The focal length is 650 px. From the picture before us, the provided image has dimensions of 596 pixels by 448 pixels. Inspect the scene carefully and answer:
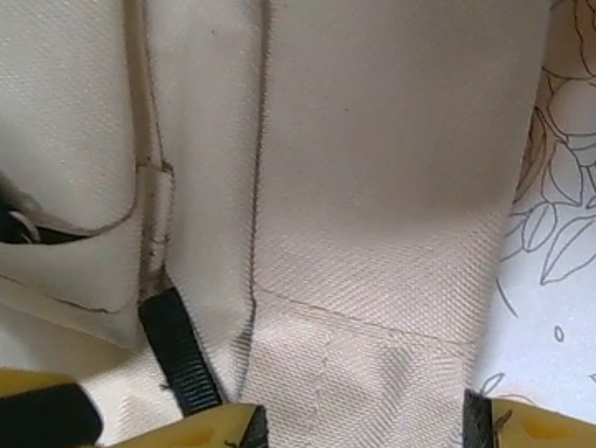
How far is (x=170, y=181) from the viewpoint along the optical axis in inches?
5.19

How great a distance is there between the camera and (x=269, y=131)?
12.0cm

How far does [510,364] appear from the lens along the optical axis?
13.5 cm

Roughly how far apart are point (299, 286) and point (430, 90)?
4.7 cm

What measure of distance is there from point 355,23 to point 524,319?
69mm

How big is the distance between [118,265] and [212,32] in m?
0.052

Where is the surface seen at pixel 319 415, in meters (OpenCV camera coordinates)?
(0.005, 0.040, 0.139)

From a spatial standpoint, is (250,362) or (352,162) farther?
(250,362)

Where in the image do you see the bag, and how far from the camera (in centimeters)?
[372,119], 11.3 centimeters

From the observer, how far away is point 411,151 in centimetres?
11.3

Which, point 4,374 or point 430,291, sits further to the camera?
point 4,374

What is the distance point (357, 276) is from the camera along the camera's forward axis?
4.92 inches

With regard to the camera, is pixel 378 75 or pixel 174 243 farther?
pixel 174 243

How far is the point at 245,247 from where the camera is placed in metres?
0.130

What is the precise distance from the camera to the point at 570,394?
130 millimetres

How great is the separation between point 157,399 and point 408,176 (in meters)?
0.091

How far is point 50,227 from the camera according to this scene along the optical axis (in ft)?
0.444

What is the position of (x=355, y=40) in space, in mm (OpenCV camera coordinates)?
(10, -31, 108)
